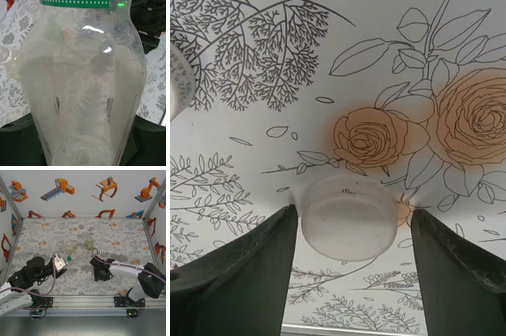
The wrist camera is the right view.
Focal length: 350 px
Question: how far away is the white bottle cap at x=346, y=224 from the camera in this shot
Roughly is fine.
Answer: Approximately 0.14 meters.

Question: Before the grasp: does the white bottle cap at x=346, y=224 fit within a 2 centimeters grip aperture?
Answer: nope

